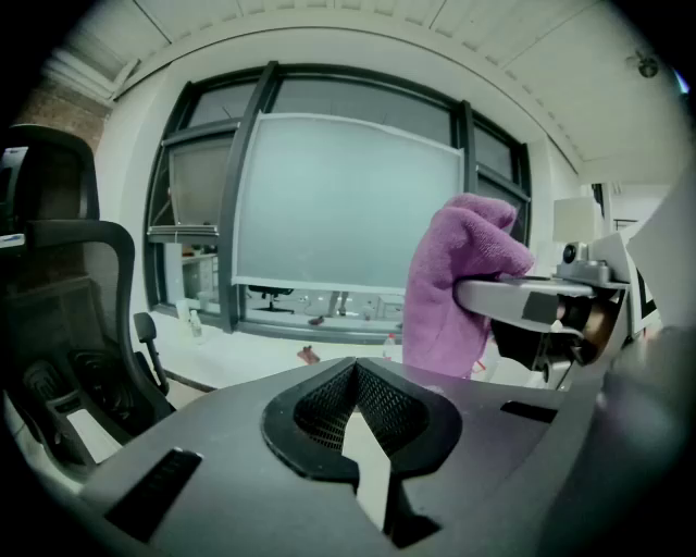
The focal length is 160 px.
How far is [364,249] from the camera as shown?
1.122 meters

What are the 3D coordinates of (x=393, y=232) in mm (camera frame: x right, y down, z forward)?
(305, -327, 1122)

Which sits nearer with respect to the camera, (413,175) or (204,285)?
(413,175)

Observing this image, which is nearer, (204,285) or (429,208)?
(429,208)

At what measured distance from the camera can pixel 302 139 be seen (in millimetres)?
920

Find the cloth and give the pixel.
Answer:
(437,274)

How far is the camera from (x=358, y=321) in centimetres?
159.2

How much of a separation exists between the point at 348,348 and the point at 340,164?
4.495 feet

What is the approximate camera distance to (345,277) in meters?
1.146

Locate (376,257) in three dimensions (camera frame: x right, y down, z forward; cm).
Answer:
(18.8, -14.8, 114.2)

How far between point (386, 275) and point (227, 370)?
1.215 metres

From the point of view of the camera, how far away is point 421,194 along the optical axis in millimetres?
1091

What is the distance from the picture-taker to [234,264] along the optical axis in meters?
1.022

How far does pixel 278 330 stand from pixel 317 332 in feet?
1.024

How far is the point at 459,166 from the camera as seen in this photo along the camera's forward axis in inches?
42.41

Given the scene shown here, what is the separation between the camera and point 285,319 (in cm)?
141.8

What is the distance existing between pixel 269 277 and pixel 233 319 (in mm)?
442

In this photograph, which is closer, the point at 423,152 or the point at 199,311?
the point at 423,152
